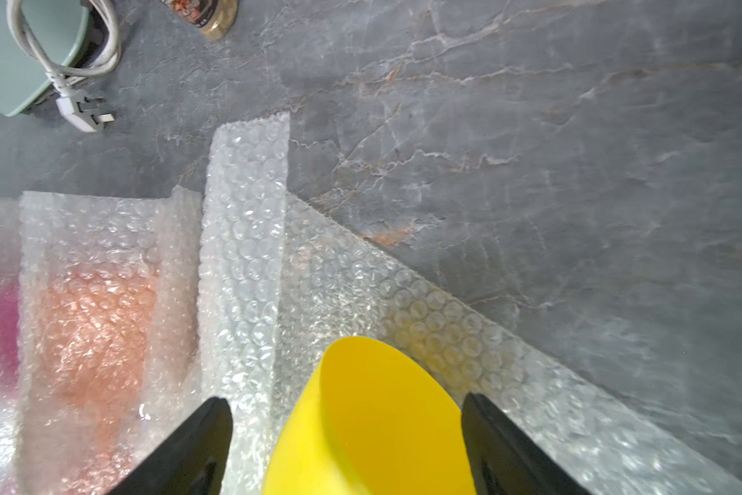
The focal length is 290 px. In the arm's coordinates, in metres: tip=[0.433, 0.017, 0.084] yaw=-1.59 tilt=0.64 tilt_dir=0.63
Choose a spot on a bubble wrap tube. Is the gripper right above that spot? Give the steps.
Bubble wrap tube: pixel (110, 251)
Where the gripper would land: (403, 346)
Gap right in the image ≈ -0.184 m
Gap up in the image ≈ 0.049 m
Image right, in the arm's axes = (cos(yaw), sin(yaw)) = (cos(-1.59), sin(-1.59)) = (-0.019, -1.000)
Image up, in the arm's axes = (-sin(yaw), cos(yaw)) = (1.000, -0.019)
Move = gap right × image right + gap up × image up = -0.184 × (-0.019, -1.000) + 0.049 × (1.000, -0.019) = (0.052, 0.183) m
Target = tip + move = (0.433, 0.017) + (0.052, 0.183) = (0.485, 0.200) m
Length of the move = √(0.052² + 0.183²) = 0.190 m
Lined up (within 0.02 m)? 0.190 ≥ 0.02, so no
